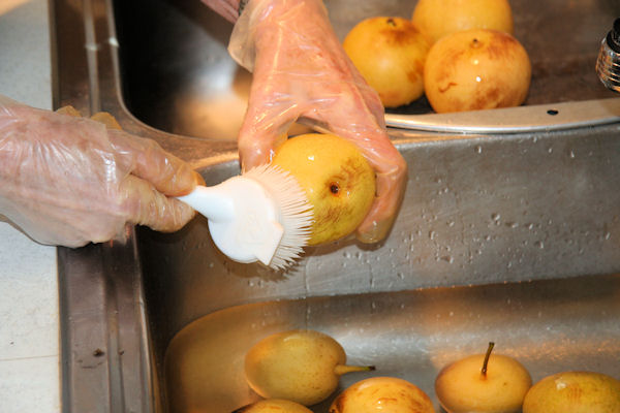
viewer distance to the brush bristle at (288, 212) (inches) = 27.5
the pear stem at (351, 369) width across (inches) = 0.2
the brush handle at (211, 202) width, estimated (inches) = 0.9
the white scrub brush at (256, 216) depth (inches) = 27.3
